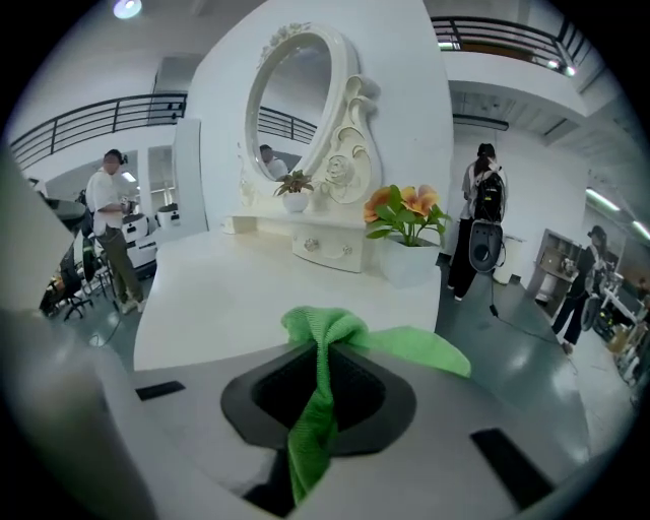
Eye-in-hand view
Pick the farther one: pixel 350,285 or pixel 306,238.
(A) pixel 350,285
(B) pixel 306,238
(B)
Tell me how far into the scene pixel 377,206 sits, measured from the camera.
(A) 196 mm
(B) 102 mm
(A)
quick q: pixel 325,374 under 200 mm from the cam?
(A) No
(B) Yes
(B)
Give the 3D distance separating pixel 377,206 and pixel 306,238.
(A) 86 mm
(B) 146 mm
(B)
